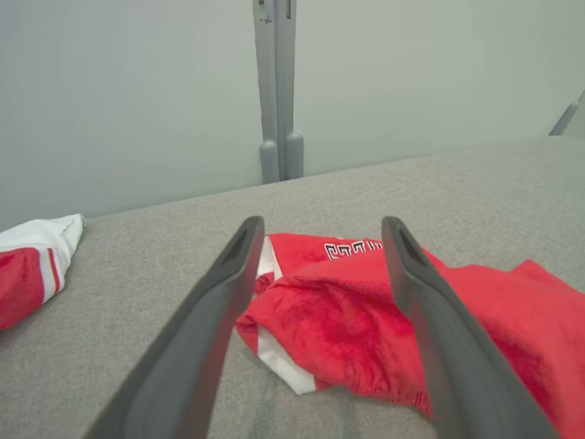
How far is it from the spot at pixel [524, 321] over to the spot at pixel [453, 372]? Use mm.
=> Approximately 150 millimeters.
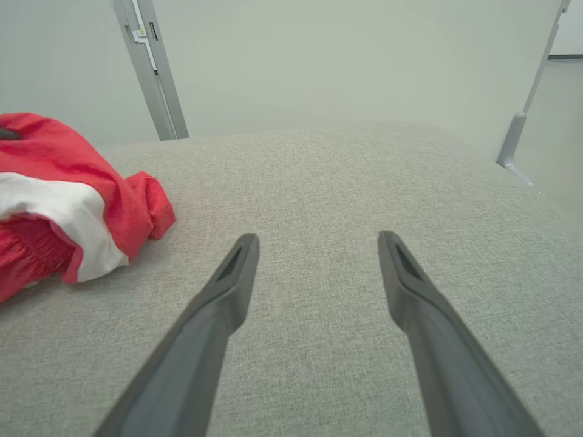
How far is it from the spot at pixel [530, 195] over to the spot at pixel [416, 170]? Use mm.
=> Approximately 124 millimeters.
